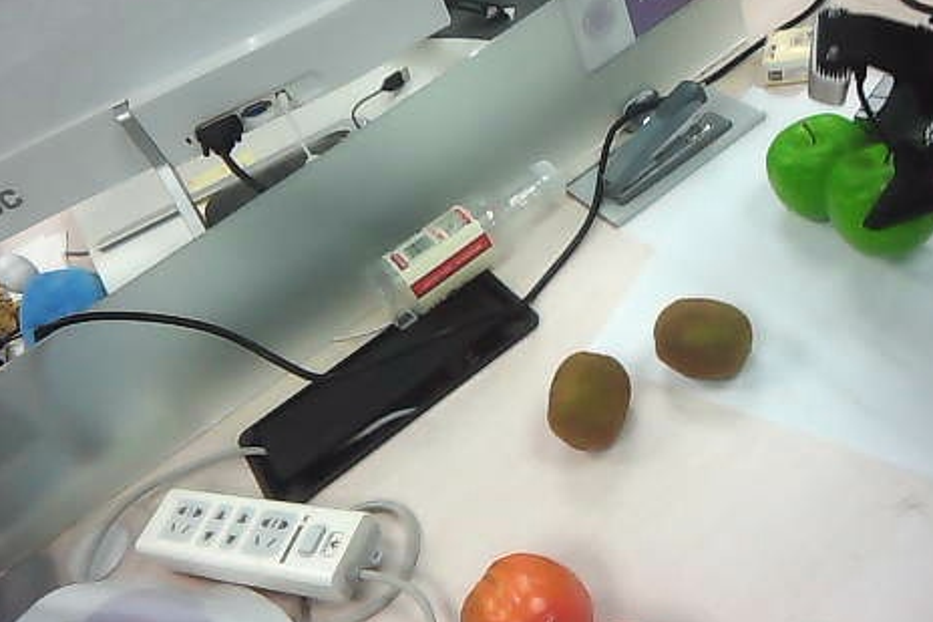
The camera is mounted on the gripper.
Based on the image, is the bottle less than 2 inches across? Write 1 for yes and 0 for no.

0

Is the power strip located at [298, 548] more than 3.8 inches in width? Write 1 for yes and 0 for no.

0

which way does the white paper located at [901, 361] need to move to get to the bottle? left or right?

left

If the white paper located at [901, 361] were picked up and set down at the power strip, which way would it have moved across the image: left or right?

left

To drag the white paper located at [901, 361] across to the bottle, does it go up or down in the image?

up

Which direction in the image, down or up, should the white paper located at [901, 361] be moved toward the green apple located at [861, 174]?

up

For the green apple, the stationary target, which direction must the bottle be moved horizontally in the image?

right

